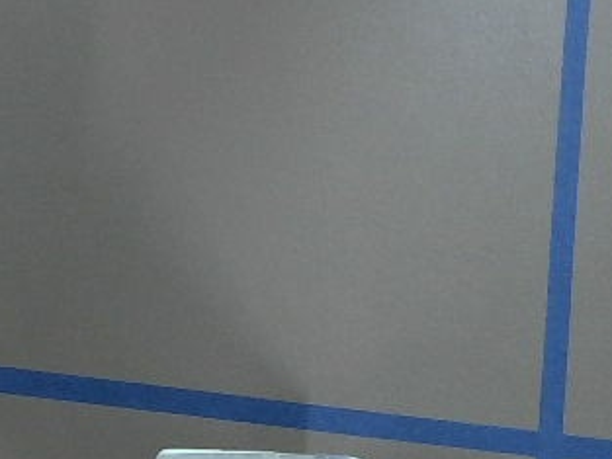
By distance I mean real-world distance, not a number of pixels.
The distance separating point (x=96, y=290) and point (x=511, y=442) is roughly 17.5 cm.
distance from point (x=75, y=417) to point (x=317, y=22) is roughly 18.5 cm
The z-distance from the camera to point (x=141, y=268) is 35.4 cm.
